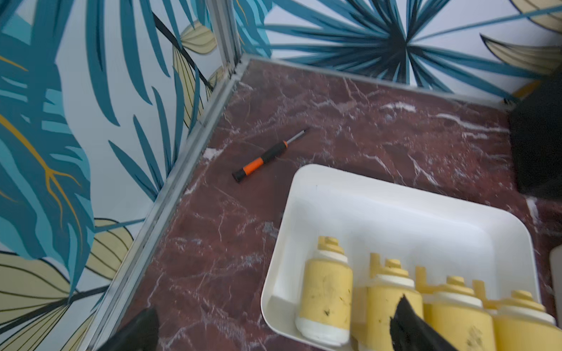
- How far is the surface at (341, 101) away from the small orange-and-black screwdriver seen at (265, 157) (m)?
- 0.169 m.
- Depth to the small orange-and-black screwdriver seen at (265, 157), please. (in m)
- 0.360 m.
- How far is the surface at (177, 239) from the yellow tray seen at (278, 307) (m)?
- 0.157 m.
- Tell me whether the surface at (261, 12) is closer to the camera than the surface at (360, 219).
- No.
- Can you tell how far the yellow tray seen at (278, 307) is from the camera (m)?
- 0.277 m.
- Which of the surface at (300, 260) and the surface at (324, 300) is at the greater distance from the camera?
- The surface at (300, 260).
